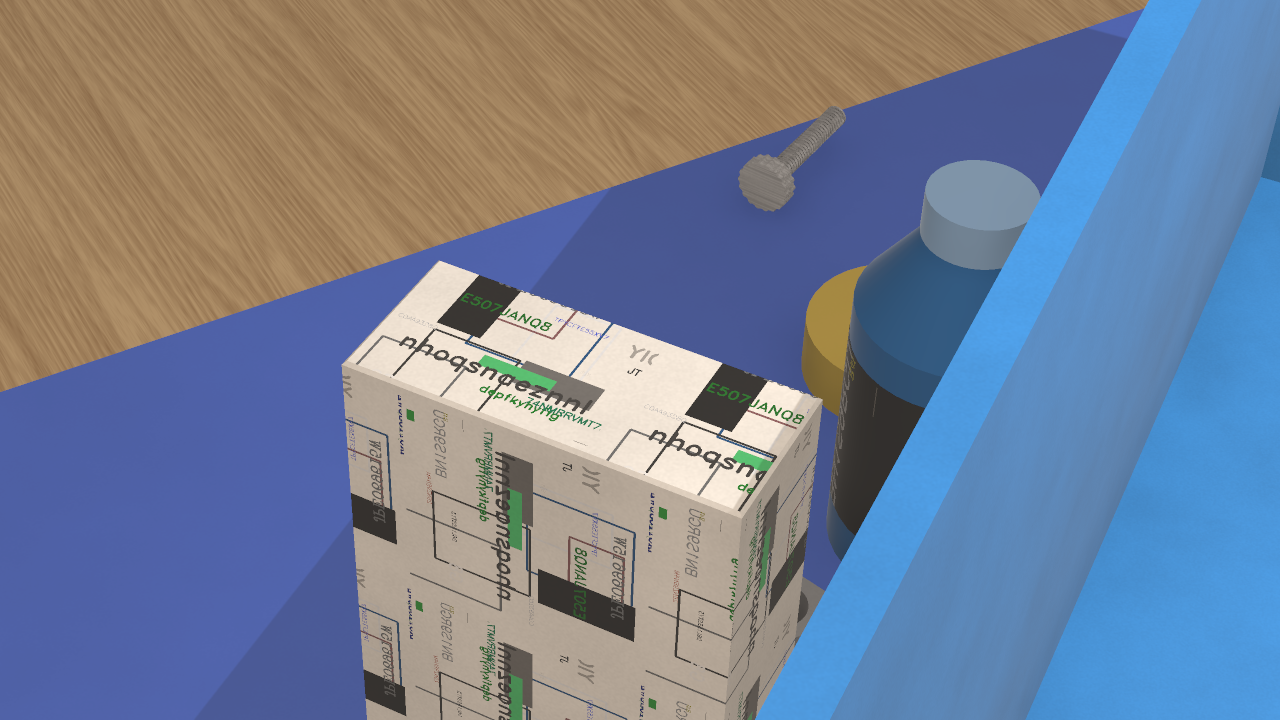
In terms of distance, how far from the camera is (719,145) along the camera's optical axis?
2.215 meters

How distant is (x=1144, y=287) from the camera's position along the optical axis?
1.884 feet

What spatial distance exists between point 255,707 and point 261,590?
0.043m

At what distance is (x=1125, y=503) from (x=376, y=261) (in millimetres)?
1433

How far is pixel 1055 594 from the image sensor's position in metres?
0.603

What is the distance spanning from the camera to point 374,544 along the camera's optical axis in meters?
0.494

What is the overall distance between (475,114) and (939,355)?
1666 millimetres

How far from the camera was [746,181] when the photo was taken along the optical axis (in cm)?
79.6

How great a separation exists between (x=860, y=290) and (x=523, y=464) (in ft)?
0.647

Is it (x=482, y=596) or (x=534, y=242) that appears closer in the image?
(x=482, y=596)

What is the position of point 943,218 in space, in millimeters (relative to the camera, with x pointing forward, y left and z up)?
(597, -78, 36)

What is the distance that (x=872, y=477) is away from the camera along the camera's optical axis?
0.645 metres

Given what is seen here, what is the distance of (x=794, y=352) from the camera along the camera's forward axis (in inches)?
29.33

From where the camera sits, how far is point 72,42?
2308 mm

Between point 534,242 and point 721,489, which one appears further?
point 534,242

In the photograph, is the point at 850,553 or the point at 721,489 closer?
the point at 850,553

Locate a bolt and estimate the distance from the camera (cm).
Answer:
(775, 173), 78.6 cm

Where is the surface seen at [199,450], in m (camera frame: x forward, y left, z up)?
(0.703, 0.133, -0.027)
